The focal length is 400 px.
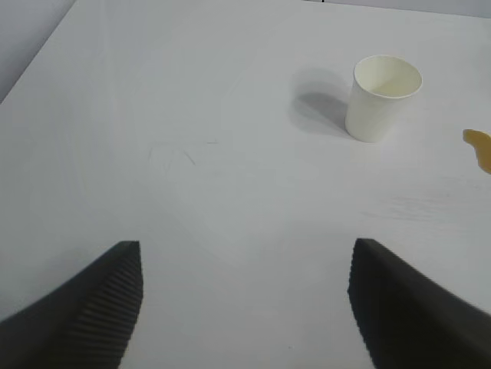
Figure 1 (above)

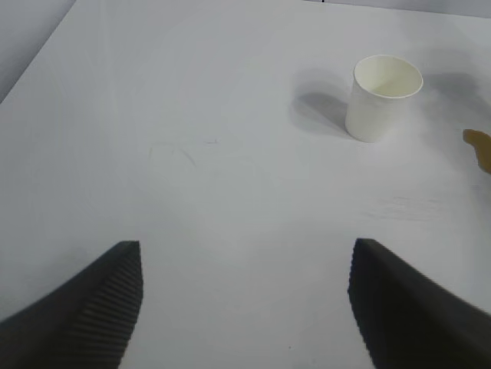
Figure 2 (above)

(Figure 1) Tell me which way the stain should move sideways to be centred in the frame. Left.
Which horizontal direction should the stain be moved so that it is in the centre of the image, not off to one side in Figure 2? Left.
